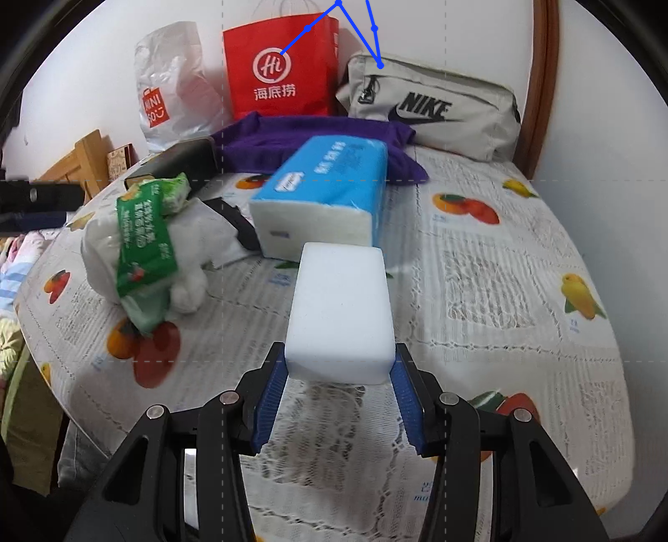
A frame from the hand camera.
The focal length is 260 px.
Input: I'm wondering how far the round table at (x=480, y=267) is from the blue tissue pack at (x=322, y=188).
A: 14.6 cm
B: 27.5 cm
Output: A: 14.6 cm
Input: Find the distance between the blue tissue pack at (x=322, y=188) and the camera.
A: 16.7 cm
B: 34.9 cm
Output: A: 16.7 cm
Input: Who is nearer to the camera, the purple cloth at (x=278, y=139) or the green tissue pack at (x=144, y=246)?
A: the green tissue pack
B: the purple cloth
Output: A: the green tissue pack
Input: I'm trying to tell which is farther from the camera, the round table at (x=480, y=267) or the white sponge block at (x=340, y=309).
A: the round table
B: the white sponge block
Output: A: the round table
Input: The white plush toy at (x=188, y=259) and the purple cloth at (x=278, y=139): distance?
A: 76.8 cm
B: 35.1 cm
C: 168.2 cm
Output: B: 35.1 cm
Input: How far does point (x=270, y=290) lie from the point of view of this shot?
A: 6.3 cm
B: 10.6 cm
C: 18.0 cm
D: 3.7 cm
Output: C: 18.0 cm
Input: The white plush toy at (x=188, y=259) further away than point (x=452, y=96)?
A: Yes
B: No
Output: B: No
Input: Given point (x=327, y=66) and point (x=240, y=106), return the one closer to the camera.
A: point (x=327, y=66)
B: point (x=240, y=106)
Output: A: point (x=327, y=66)
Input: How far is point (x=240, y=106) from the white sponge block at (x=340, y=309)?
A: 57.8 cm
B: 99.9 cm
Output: A: 57.8 cm
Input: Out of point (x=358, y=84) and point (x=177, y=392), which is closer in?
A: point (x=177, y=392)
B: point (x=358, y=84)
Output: A: point (x=177, y=392)
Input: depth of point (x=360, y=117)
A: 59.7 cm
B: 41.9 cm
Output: B: 41.9 cm
